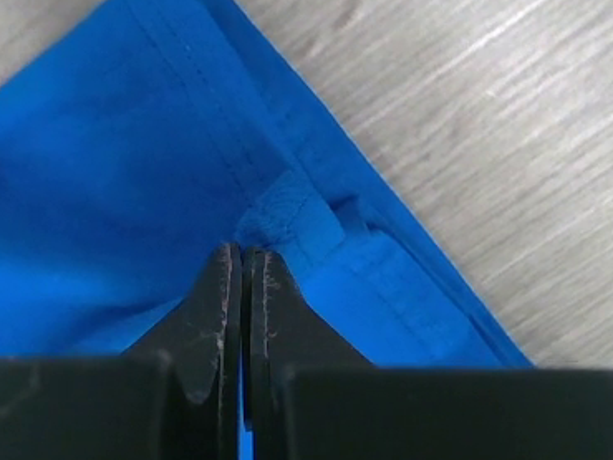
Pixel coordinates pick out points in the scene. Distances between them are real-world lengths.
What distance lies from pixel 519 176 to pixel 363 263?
0.190 ft

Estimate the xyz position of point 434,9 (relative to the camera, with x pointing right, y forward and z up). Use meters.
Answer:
(0.039, 0.194, 0.067)

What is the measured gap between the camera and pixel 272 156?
0.654ft

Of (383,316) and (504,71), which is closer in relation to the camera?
(504,71)

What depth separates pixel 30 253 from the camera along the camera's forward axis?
0.678ft

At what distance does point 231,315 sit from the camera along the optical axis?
104mm

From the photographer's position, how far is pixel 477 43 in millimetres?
198

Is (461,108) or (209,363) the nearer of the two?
(209,363)

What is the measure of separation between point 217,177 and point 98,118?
4.2 centimetres

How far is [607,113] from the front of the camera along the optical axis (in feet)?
0.680

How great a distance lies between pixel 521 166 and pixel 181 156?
10.9 cm

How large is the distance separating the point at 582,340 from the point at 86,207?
177mm

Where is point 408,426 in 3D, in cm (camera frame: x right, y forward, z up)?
(0.5, 3.3, -1.0)

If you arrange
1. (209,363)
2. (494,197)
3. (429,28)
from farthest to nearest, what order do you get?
(494,197) > (429,28) > (209,363)

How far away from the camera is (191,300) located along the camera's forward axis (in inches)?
4.26

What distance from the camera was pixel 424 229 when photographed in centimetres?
22.0

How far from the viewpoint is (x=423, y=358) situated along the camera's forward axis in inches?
9.03

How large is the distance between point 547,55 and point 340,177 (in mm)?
73

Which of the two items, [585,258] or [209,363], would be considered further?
[585,258]

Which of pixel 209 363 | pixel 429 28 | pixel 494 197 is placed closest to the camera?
pixel 209 363

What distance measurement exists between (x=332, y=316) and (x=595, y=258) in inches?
3.58

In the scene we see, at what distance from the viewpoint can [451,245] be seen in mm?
223

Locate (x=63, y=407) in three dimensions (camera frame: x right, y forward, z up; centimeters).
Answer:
(-1.3, 3.3, -0.9)
